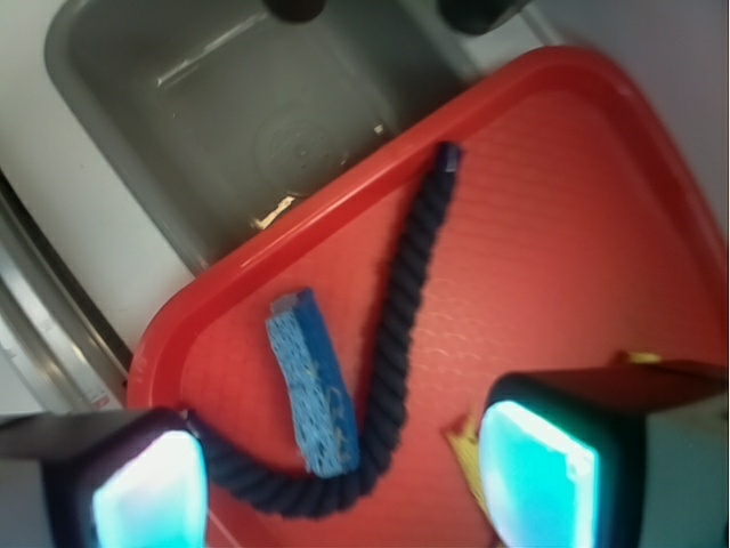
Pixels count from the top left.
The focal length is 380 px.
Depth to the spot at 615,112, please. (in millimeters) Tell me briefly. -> Its depth is about 185 mm.
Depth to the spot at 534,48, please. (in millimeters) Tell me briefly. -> Its depth is about 191 mm.
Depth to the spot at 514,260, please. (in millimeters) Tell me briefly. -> Its depth is about 182 mm.
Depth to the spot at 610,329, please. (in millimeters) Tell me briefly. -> Its depth is about 189 mm.
